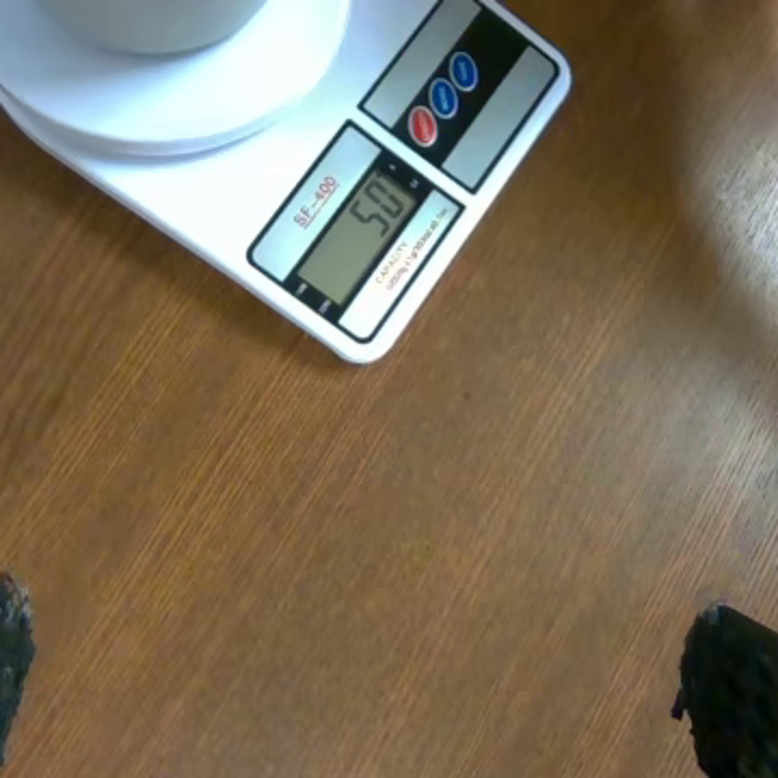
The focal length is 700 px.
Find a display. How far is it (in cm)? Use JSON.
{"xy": [370, 219], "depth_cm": 26.4}
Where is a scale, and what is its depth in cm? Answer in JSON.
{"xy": [312, 143], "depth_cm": 26.3}
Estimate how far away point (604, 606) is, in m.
0.265
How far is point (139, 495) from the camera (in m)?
0.261
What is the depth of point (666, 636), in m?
0.265
